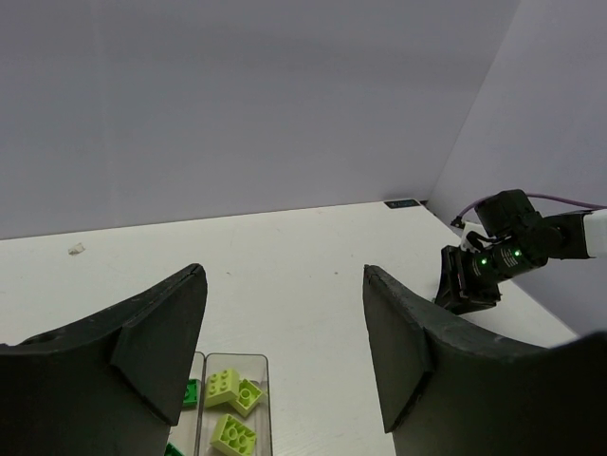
Question: Checking: how far is the green brick located at (222, 384) from my camera right now?
Answer: about 45.6 centimetres

Question: The gripper needs to line up with the green brick located at (222, 384); what side-to-side move does that take?
Answer: 8.6 centimetres left

